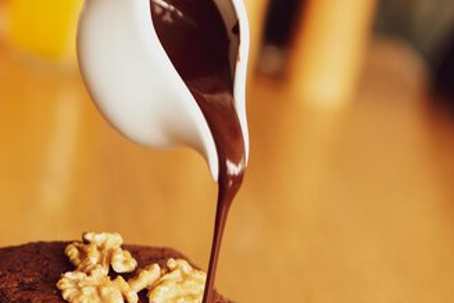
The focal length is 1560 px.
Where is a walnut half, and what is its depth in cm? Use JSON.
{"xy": [96, 292], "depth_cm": 51.5}
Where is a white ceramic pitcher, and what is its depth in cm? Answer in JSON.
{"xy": [145, 59], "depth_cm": 51.1}
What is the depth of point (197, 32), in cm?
54.1
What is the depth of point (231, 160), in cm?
51.0
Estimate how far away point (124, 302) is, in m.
0.520
